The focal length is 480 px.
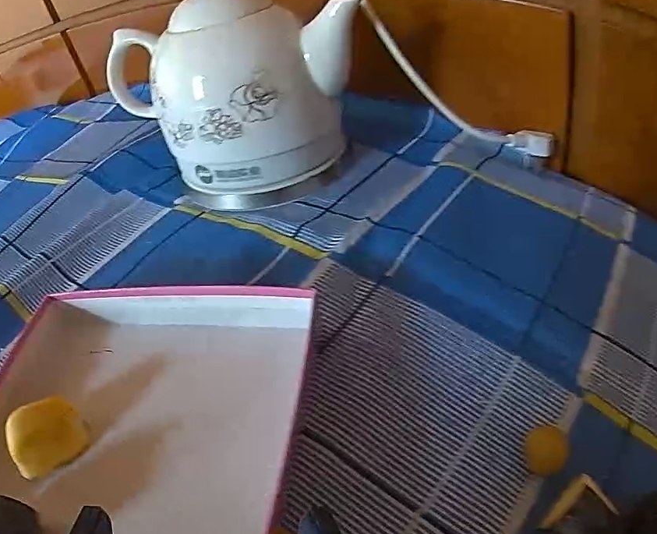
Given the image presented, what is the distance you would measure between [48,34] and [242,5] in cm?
61.9

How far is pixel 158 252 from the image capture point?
350 millimetres

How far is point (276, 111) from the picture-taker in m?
0.335

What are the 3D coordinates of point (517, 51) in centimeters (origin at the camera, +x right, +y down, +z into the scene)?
(17.4, -19.6, 37.2)

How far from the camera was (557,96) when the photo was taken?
37.5 cm

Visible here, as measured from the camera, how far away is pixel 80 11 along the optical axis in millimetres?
621

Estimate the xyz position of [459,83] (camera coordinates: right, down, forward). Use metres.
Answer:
(0.132, -0.179, 0.427)

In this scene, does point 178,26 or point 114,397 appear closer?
point 114,397

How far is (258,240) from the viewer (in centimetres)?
34.2

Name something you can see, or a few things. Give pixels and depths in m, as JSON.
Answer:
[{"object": "plaid cloth", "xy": [486, 281], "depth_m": 0.294}, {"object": "cut wedge", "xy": [577, 508], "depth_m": 0.161}]

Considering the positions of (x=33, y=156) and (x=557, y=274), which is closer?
(x=557, y=274)

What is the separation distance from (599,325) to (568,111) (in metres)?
0.210

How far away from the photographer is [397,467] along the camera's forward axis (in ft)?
0.686

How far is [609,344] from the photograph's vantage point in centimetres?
25.5

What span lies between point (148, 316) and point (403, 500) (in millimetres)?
187

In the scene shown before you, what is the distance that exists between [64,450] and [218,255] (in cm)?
17.2

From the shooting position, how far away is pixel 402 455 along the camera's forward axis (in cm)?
21.3

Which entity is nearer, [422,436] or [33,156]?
[422,436]
